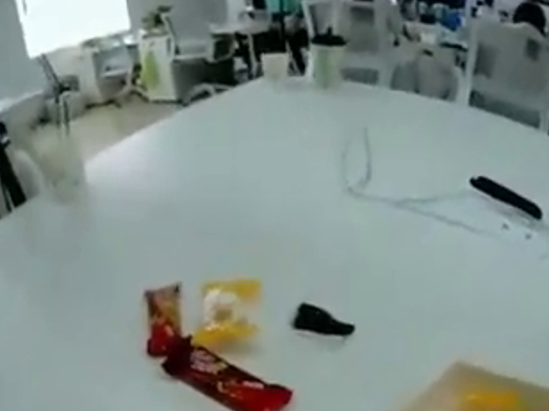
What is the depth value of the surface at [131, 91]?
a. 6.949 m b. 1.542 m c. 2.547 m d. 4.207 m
d

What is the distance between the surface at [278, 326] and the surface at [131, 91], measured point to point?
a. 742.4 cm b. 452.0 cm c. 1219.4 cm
b

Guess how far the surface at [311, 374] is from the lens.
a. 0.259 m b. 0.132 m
a

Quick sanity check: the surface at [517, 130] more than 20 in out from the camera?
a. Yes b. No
a

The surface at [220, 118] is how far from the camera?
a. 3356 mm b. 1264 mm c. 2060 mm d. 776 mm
d

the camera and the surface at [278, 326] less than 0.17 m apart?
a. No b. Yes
a

